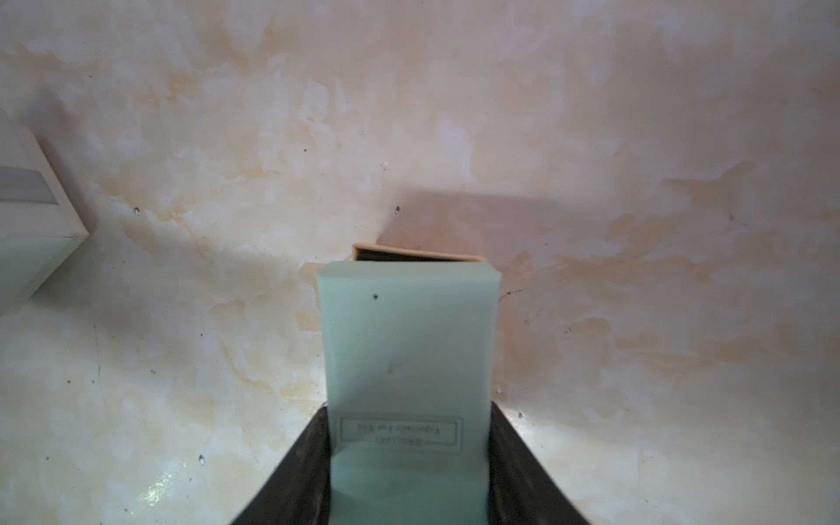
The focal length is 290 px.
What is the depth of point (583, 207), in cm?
11.7
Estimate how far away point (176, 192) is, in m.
0.150
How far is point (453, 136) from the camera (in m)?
0.125
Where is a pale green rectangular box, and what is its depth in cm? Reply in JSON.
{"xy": [407, 316], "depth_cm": 8.0}
